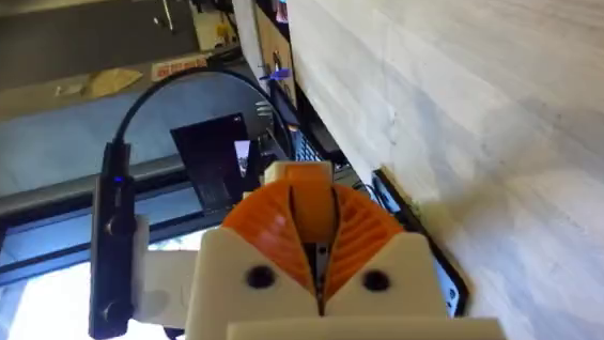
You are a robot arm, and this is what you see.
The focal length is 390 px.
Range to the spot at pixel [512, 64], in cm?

23.3

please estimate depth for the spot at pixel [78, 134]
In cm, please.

343.8

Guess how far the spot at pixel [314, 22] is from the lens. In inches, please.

24.1

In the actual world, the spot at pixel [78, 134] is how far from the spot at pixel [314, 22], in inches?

135.2

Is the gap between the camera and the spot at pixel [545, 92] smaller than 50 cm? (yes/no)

yes

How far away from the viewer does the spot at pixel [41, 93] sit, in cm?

348.4

